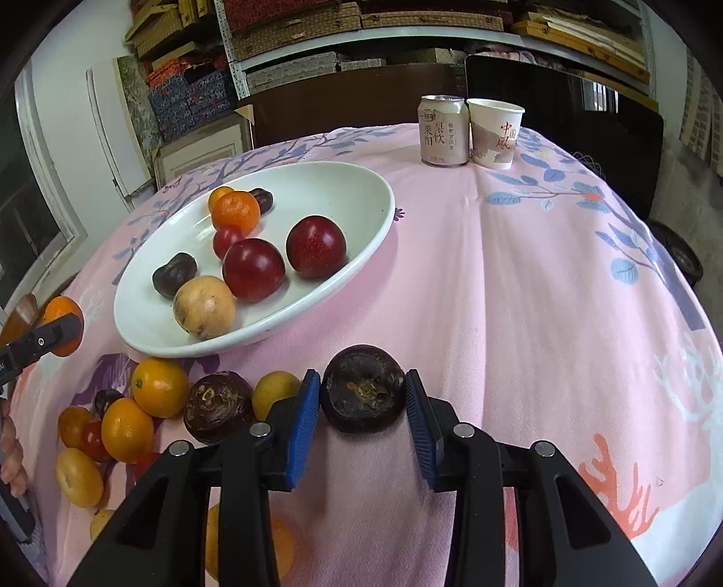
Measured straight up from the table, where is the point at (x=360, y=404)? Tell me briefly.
It's 0.8 inches up.
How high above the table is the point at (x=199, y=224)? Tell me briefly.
Its height is 1.0 inches.
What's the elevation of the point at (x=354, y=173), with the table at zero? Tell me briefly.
Its height is 1.2 inches.
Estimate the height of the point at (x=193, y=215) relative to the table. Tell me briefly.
It's 1.4 inches up.
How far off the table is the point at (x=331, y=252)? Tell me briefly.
It's 1.1 inches up.
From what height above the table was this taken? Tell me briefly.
The camera is at 4.8 inches.
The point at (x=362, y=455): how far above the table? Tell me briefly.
Its height is 0.0 inches.
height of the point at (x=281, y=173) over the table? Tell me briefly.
It's 1.4 inches up.
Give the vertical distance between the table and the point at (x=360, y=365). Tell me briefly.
It's 0.9 inches up.
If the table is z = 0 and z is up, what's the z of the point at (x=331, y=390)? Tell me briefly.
It's 0.9 inches up.
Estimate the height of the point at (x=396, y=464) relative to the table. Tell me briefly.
Its height is 0.0 inches.
